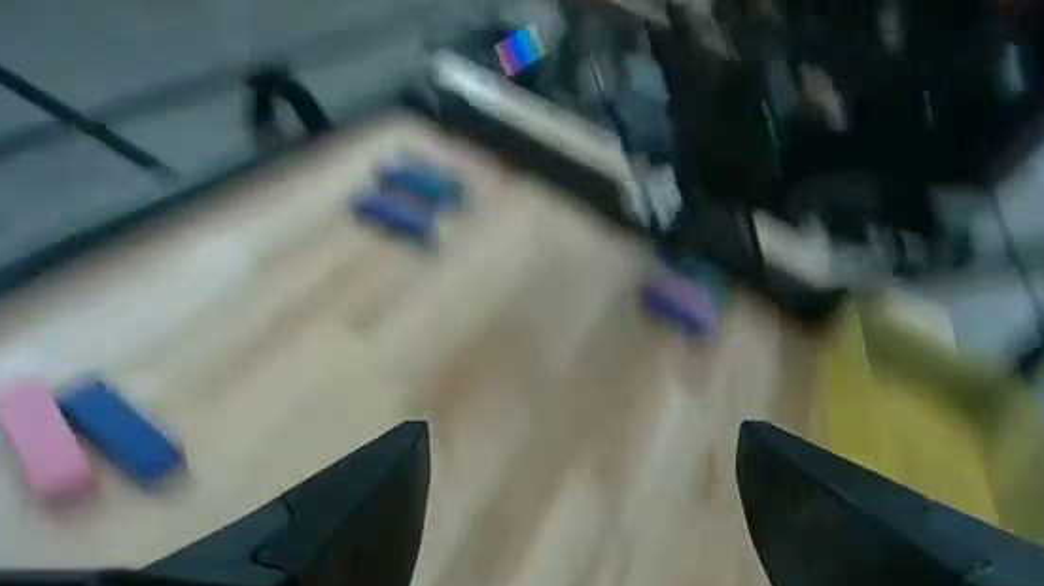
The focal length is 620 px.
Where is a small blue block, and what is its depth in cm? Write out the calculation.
Location: (388, 210)
Edges: (360, 198), (433, 231)
Apparent size = sqrt((433 - 360)^2 + (231 - 198)^2) = 80 px
Physical size: about 7.1 cm
Depth = focal length * physical size / apparent size = 620 * 7.1 / 80 = 55.0 cm
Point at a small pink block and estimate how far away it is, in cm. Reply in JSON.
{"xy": [57, 464], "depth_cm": 31.0}
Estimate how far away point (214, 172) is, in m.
0.509
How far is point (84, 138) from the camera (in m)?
1.748
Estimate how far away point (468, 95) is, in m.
0.764
